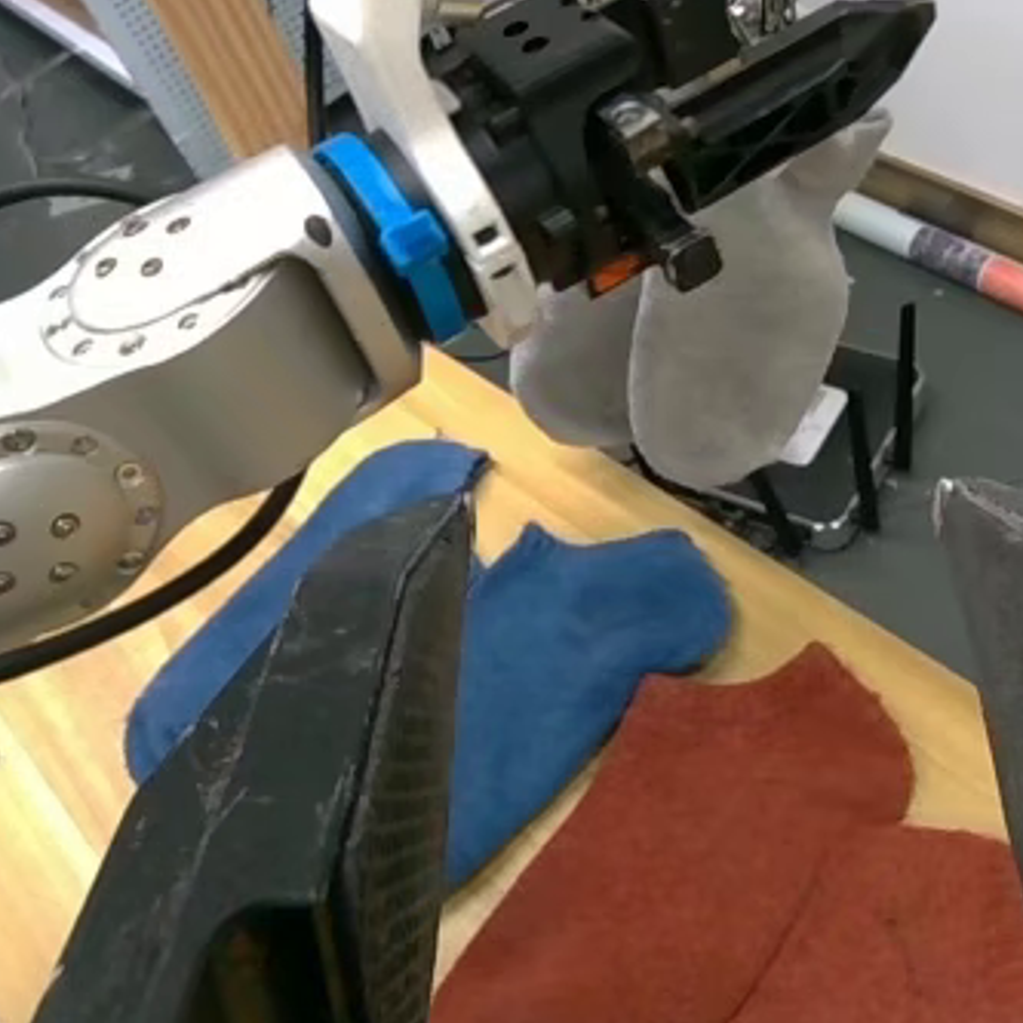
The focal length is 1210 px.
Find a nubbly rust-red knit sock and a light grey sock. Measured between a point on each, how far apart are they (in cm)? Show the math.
Nubbly rust-red knit sock: at (625, 947), depth ≈ 35.6 cm
Light grey sock: at (729, 357), depth ≈ 37.1 cm
Offset across the image ≈ 17.8 cm
Depth offset = 37.1 − 35.6 = 1.5 cm
Distance = √(offset across the image² + depth offset²) = √(17.8² + 1.5²) = 17.9 cm
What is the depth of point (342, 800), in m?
0.063
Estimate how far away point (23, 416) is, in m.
0.220
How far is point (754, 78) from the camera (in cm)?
25.7
